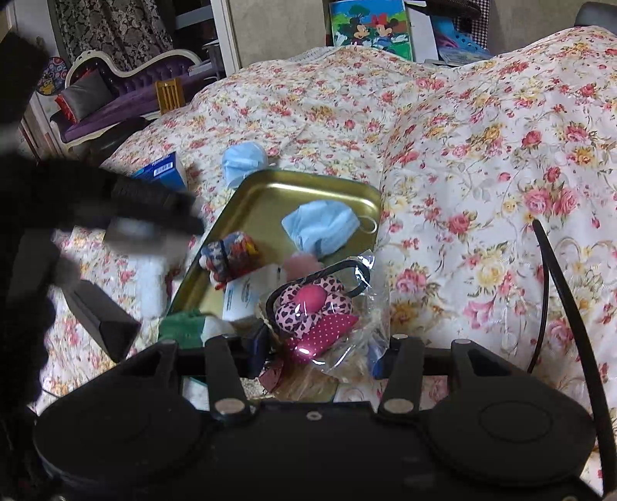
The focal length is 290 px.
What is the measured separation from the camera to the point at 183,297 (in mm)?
311

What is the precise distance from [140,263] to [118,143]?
1246 mm

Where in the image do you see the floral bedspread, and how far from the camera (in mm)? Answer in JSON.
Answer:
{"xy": [482, 153], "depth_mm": 265}

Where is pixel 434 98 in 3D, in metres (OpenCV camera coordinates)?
(0.201, -0.267, 0.410)

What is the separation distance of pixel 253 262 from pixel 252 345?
24.2 cm

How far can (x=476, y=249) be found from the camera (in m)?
0.22

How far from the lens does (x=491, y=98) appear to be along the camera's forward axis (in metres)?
0.29

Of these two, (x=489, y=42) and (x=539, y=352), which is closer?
(x=539, y=352)

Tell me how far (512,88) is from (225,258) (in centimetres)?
42.3

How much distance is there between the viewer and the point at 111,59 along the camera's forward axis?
57.52 inches

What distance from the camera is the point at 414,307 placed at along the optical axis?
0.749 feet

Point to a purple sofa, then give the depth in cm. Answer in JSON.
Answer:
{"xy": [127, 88], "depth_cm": 164.7}

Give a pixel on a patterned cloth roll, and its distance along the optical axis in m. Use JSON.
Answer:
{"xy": [231, 258], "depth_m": 0.312}

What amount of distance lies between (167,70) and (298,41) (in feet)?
4.79

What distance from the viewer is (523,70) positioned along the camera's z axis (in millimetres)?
258

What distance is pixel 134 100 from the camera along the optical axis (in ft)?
4.28

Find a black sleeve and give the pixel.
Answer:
(77, 216)

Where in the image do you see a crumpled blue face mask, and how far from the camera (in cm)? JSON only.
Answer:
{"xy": [319, 229], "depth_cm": 33.4}

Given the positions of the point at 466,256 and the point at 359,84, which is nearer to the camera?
the point at 466,256

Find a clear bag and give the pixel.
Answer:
(314, 308)

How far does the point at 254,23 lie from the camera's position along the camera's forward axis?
73.0 centimetres

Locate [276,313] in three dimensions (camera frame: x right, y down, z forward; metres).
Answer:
(-0.018, 0.027, 0.127)

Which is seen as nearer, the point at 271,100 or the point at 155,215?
the point at 155,215
